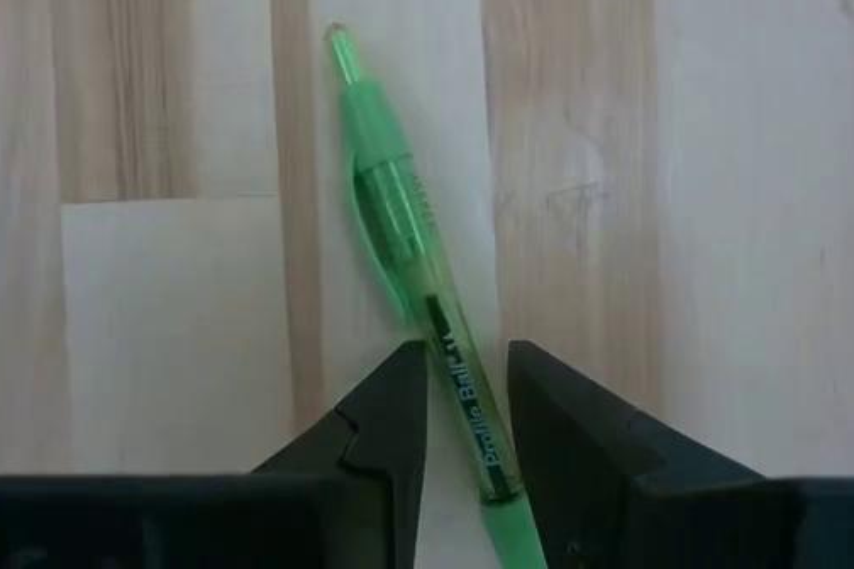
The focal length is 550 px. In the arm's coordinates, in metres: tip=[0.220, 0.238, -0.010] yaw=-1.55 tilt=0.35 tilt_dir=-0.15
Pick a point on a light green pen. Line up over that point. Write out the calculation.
Light green pen: at (392, 214)
Spot straight below the gripper: (468, 361)
Error right in the image: about -0.015 m
Error up in the image: about 0.029 m
Image right, in the arm's axes = (cos(yaw), sin(yaw)) = (cos(-1.55), sin(-1.55)) = (0.021, -1.000)
Image up, in the arm's axes = (-sin(yaw), cos(yaw)) = (1.000, 0.021)
Move = error right * image right + error up * image up = -0.015 * (0.021, -1.000) + 0.029 * (1.000, 0.021) = (0.029, 0.016) m
Goal = tip + move = (0.220, 0.238) + (0.029, 0.016) = (0.249, 0.254) m
Length of the move = sqrt(0.029^2 + 0.016^2) = 0.033 m
Already lined up (within 0.02 m)? 0.033 >= 0.02, so no
